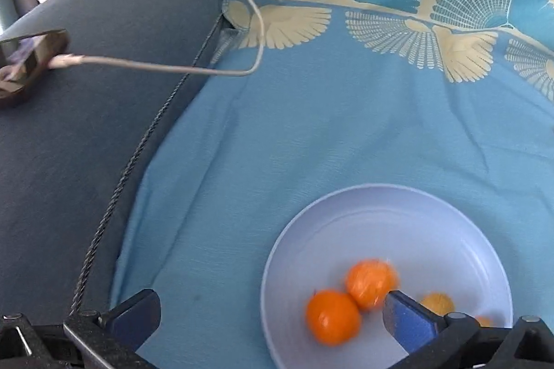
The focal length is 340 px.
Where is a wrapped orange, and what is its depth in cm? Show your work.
Pixel: (371, 284)
Opposite edges: (351, 298), (392, 265)
Apparent size = sqrt((392 - 351)^2 + (298 - 265)^2) = 53 px
Physical size ≈ 3.6 cm
Distance = focal length * physical size / apparent size = 340 * 3.6 / 53 = 23.1 cm
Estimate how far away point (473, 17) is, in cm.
44.7
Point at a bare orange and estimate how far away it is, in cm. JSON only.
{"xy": [333, 317], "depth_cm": 21.3}
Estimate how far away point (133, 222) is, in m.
0.281
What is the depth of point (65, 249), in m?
0.201
